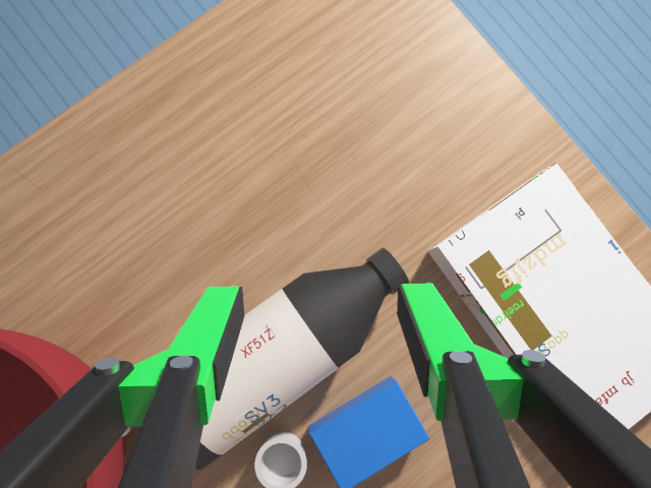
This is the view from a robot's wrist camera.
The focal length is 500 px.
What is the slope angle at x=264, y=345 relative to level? 15°
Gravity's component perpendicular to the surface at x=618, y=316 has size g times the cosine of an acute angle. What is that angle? 0°
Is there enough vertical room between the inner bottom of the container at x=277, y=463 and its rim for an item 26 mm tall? no
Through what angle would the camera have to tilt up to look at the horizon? 82°
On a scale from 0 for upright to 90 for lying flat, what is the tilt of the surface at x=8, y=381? 90°
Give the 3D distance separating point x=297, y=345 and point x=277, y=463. 103 mm
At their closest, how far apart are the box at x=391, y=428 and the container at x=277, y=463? 9 mm
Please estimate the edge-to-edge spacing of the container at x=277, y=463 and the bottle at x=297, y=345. 13 mm
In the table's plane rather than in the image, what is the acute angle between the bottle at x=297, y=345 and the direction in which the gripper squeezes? 35°
